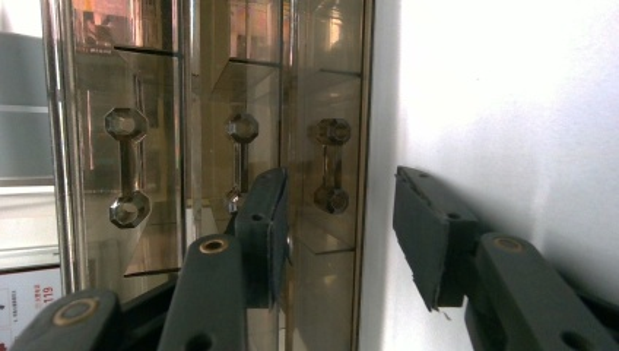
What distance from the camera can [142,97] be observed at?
9.7 cm

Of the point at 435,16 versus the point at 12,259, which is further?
the point at 12,259

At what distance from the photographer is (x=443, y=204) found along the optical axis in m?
0.073

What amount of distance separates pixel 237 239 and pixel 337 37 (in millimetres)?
87

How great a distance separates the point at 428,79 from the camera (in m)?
0.100

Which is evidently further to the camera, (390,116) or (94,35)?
(390,116)

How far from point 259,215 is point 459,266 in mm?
46

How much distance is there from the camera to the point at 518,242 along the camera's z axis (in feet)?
0.221

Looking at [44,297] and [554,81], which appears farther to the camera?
[44,297]

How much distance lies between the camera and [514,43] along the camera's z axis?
0.245 feet

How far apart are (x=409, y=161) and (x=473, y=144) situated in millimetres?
26

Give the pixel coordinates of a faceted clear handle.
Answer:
(330,164)

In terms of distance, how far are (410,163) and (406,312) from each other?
5.3cm

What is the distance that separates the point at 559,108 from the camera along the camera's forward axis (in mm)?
66

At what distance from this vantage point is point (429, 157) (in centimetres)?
10.0

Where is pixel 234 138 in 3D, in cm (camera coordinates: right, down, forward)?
(-2.5, -1.2, 10.3)

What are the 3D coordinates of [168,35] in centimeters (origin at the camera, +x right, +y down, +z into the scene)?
(-4.4, -4.4, 9.9)

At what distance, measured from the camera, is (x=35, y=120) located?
1.406 metres
